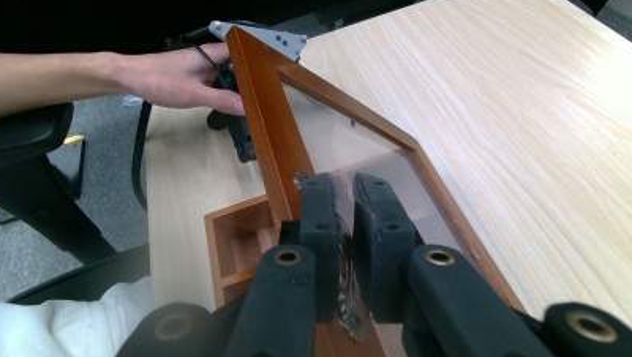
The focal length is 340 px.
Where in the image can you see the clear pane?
(357, 150)

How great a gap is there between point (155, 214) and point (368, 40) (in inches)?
14.28

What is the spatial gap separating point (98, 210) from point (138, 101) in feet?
1.80

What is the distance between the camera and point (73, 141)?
4.666 ft

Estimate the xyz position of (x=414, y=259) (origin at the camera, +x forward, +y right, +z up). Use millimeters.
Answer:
(71, 20, -17)

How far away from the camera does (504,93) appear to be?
40.0 cm

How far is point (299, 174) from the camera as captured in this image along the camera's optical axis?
159 mm

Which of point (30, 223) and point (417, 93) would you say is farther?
point (30, 223)

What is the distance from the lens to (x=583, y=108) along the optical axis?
374mm

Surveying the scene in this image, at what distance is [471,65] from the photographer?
432mm

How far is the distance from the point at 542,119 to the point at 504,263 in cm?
17.8

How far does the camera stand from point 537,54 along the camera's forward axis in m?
0.43

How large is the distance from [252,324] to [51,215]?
1.723 ft

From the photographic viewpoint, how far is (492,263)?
255 millimetres

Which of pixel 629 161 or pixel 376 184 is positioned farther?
pixel 629 161

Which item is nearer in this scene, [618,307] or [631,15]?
[618,307]

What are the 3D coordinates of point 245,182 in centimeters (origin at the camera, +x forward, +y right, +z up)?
(38.4, -7.9, -0.5)

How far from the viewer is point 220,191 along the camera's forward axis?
38.2 cm
